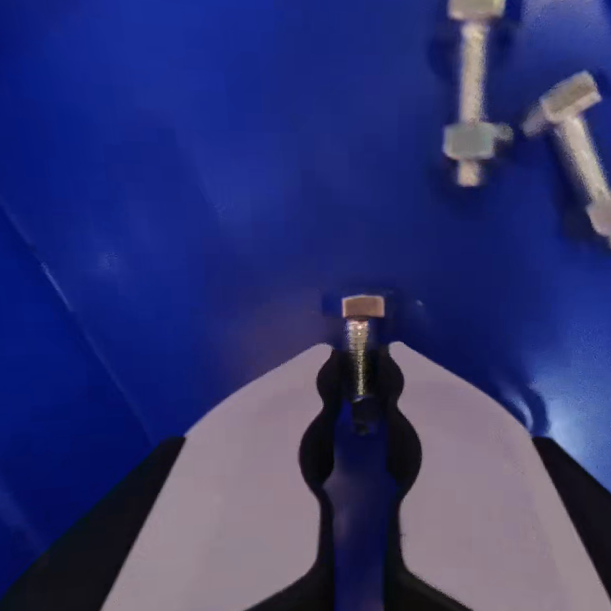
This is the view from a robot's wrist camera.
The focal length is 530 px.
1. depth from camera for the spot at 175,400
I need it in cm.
16.8 centimetres
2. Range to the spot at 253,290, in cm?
15.5 centimetres
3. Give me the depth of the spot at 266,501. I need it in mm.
79 millimetres
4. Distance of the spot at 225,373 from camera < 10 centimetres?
no
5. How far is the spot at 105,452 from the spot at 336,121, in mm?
111 millimetres
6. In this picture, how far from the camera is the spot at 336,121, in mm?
142 millimetres
